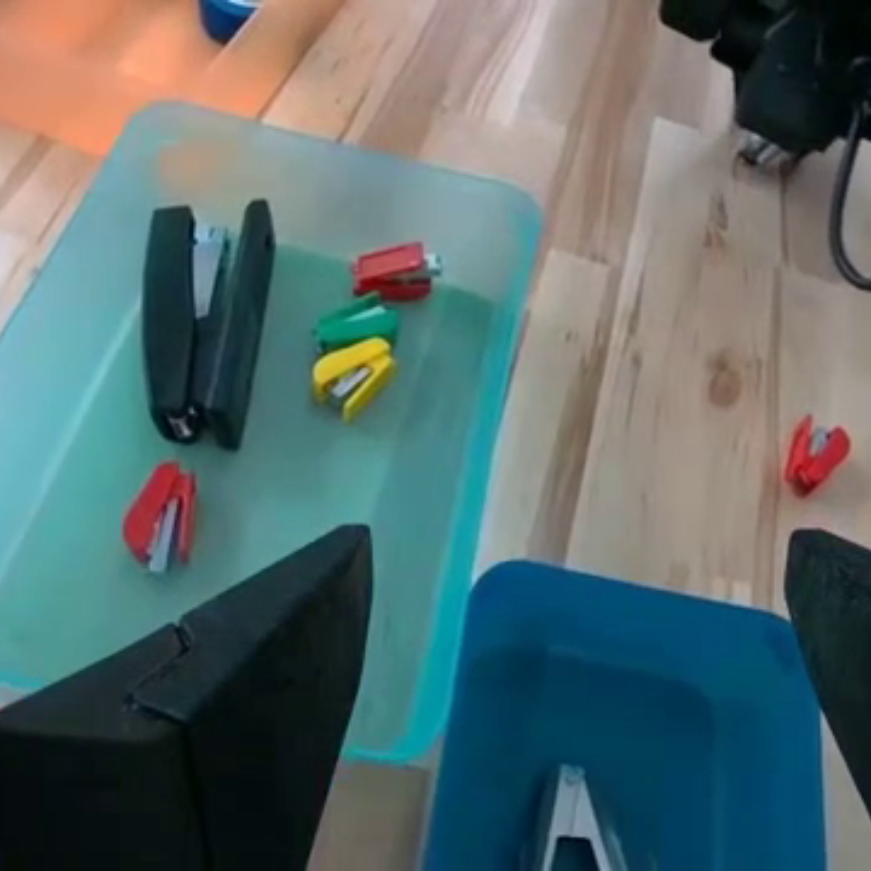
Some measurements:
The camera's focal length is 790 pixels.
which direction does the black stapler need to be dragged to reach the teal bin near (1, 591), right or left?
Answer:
left
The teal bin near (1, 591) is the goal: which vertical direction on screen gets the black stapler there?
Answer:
down
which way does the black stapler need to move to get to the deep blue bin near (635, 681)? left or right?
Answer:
right
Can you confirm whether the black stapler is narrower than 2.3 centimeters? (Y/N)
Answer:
N.
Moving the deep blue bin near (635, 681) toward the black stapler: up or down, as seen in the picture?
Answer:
up
